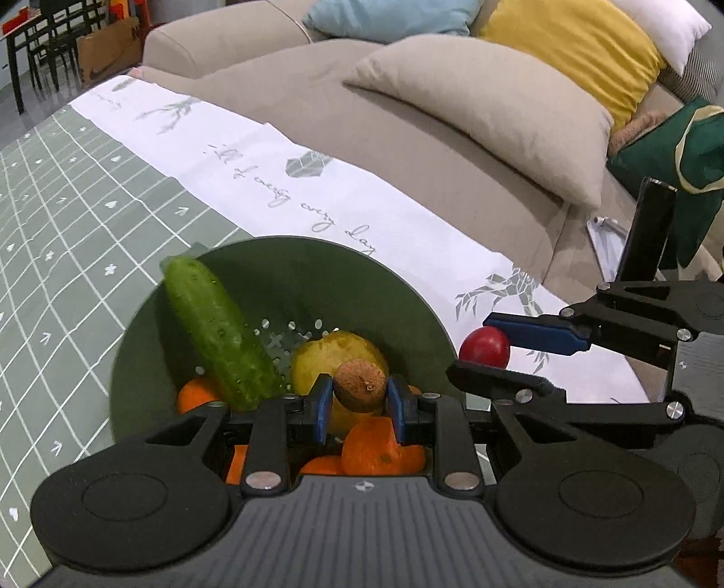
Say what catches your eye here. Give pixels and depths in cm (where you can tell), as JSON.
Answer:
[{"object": "beige sofa", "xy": [430, 149], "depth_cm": 42.3}, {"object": "green colander bowl", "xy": [150, 344], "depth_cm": 17.6}, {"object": "green grid cloth", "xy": [68, 195]}, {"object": "cucumber", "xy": [217, 335], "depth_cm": 17.0}, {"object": "white printed band", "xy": [272, 172]}, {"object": "yellow fruit", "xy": [331, 358]}]

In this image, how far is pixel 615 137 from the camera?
53.4 cm

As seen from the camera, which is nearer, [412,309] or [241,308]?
[412,309]

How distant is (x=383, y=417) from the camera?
0.573 ft

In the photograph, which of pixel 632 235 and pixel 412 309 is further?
pixel 632 235

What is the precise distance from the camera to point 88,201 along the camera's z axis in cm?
29.7

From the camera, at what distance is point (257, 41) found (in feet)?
1.951

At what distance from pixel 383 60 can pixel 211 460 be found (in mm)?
571

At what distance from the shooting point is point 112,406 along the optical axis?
0.135 metres

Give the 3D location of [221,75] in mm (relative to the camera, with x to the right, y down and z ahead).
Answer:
(-278, -444, 509)

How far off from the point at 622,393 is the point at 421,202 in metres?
0.315

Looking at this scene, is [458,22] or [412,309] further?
[458,22]

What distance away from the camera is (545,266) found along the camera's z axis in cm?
38.6

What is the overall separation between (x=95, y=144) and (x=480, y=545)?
610 millimetres

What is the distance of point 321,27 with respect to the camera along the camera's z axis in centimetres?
67.3

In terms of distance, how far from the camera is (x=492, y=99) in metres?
0.391

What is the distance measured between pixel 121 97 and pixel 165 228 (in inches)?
17.88

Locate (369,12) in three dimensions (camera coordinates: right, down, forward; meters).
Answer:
(0.016, -0.731, 0.618)
